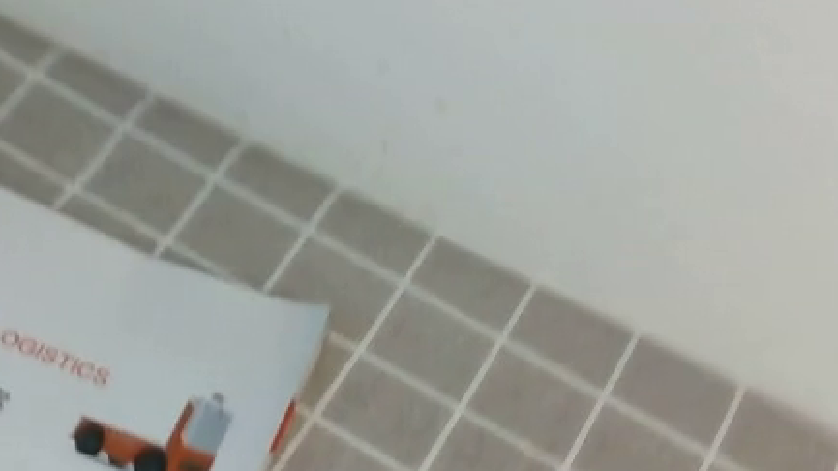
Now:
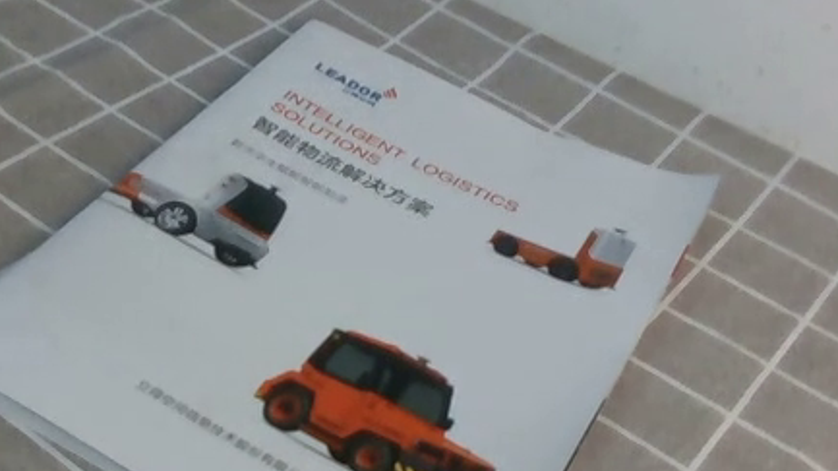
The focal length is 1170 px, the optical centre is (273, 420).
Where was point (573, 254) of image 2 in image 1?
[164, 441]
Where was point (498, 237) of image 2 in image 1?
[81, 428]
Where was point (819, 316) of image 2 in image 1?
[435, 468]
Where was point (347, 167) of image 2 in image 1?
out of view
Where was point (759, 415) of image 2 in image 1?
out of view
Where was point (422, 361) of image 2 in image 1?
out of view
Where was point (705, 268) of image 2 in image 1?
[317, 422]
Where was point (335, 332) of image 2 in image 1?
out of view
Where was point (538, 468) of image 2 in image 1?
out of view
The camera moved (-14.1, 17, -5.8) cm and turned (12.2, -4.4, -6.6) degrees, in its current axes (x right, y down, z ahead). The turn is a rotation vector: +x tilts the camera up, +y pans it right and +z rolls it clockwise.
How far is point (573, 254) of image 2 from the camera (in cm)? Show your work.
In image 1: (164, 441)
Lens distortion: small
Without the rotation = (164, 441) rotated by (-12.2, 4.4, 6.6) degrees = (236, 686)
Shift in y = 686 - 254 = 432 px
Pixels from centre = 686 - 420 = 266 px
Depth = (focal length × move down - pixels from centre × move ahead) / shift = (1170 × 17 - 266 × (-5.8)) / 432 = (19890 - (-1542.8)) / 432 = 21432.8 / 432 = 49.6 cm
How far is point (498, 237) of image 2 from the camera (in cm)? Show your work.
In image 1: (81, 428)
Lens distortion: small
Without the rotation = (81, 428) rotated by (-12.2, 4.4, 6.6) degrees = (155, 662)
Shift in y = 662 - 237 = 425 px
Pixels from centre = 662 - 420 = 242 px
Depth = (focal length × move down - pixels from centre × move ahead) / shift = (1170 × 17 - 242 × (-5.8)) / 425 = (19890 - (-1403.6)) / 425 = 21293.6 / 425 = 50.1 cm
